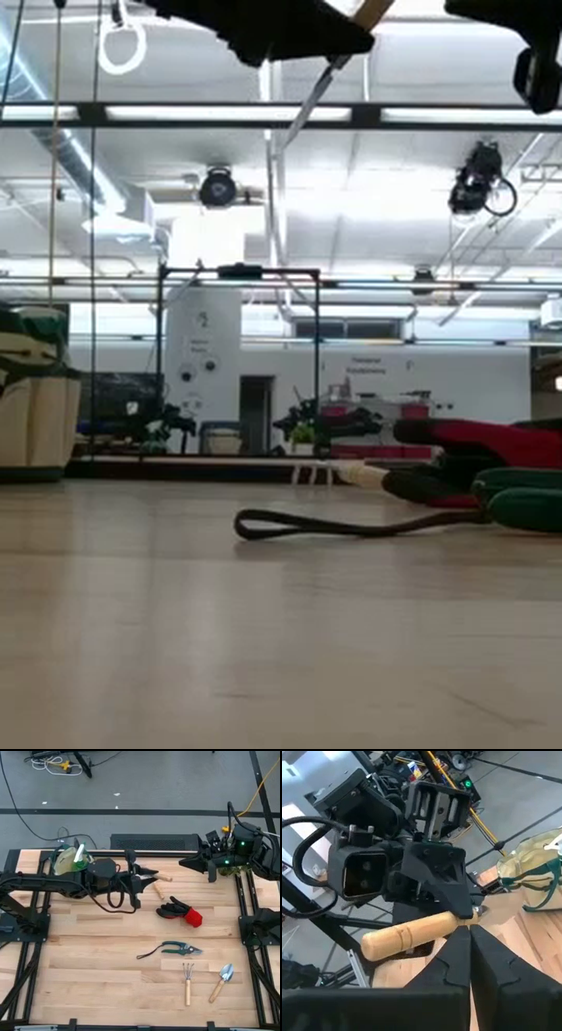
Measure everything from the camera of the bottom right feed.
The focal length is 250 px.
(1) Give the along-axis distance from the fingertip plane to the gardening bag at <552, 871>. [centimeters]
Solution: 37.0
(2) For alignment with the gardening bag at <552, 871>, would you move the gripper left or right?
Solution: right
